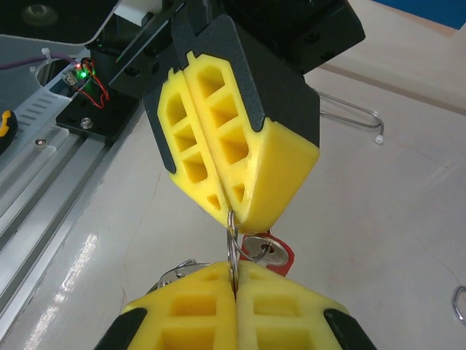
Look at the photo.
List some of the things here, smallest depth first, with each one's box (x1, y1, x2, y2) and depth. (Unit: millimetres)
1. silver metal ring: [227, 210, 272, 262]; 95 mm
2. silver metal object: [35, 139, 47, 147]; 303 mm
3. silver metal object: [316, 90, 384, 144]; 490 mm

